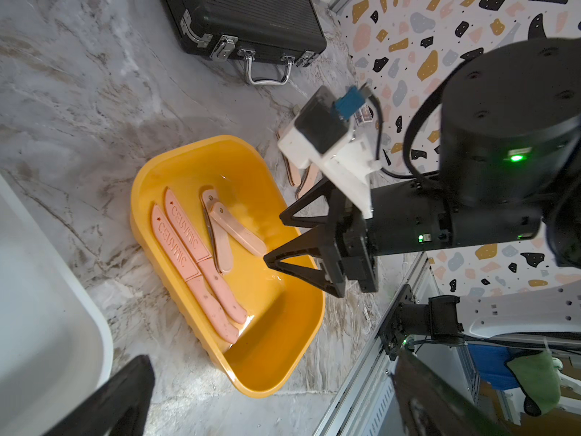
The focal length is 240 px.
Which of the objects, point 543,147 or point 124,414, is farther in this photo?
point 543,147

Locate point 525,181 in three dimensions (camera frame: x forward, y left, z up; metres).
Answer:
(0.135, -0.120, 0.017)

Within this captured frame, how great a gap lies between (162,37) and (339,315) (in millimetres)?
474

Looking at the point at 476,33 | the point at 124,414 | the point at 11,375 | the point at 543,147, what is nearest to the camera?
the point at 124,414

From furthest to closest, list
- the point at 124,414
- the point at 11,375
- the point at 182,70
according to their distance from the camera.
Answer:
the point at 182,70 > the point at 11,375 > the point at 124,414

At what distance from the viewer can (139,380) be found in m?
0.08

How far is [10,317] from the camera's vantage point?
166mm

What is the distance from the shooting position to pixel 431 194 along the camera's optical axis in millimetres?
194

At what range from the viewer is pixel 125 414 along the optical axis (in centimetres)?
7.2

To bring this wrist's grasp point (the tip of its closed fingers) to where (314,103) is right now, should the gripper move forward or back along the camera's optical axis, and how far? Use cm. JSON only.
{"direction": "forward", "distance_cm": 7.3}

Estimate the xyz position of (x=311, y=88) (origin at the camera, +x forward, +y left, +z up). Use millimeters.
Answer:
(536, -42, 257)

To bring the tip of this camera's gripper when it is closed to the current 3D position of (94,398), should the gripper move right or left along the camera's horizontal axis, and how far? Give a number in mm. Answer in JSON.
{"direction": "left", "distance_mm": 51}

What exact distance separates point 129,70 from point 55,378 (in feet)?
0.95

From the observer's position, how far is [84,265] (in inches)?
8.05

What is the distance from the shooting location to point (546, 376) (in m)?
0.80

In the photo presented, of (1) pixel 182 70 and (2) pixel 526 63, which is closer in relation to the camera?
(2) pixel 526 63

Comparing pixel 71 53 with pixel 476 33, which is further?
pixel 476 33

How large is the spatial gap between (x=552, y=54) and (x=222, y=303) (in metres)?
0.30

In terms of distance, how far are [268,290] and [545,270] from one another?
76.2 cm

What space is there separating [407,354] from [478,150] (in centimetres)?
10.0

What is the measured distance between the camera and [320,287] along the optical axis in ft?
0.74

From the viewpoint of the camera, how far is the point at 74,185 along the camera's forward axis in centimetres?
21.1

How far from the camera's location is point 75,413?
6.1 cm

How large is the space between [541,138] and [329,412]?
412 mm

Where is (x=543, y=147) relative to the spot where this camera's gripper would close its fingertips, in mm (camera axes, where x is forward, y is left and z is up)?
(26, -119, 83)

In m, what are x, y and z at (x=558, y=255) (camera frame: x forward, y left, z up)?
(0.175, -0.177, -0.023)

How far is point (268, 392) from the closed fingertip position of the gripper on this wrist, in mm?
170
